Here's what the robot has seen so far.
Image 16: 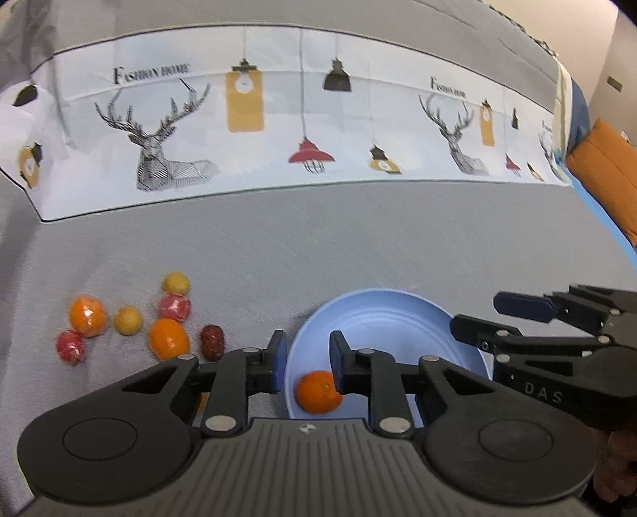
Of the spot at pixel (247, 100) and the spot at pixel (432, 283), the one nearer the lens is the spot at pixel (432, 283).
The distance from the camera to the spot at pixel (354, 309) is 11 inches.
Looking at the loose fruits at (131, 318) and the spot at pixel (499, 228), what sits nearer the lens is the loose fruits at (131, 318).
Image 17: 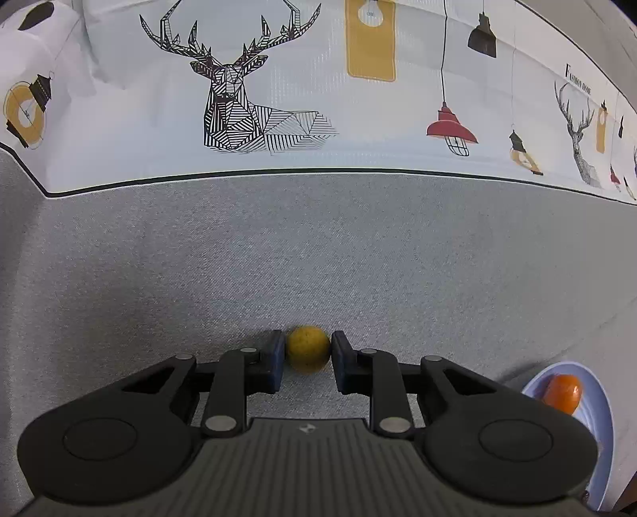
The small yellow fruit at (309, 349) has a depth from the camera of 6 inches.
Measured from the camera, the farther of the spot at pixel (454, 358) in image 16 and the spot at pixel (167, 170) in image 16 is the spot at pixel (167, 170) in image 16.
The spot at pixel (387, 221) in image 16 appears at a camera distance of 16 inches.
